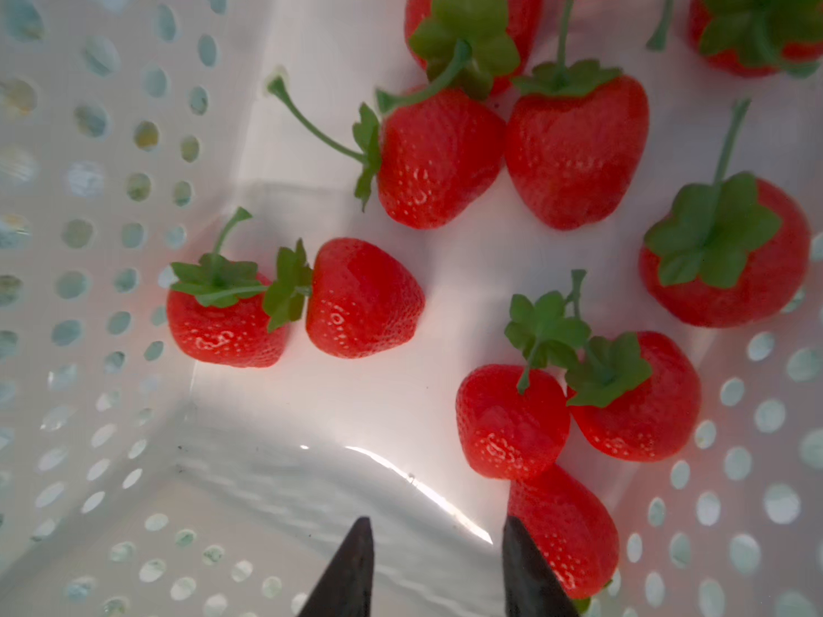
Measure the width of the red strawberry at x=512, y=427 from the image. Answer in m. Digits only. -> 0.036
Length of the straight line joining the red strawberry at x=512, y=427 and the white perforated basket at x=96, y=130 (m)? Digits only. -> 0.141
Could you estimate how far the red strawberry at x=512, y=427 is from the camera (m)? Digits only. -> 0.115
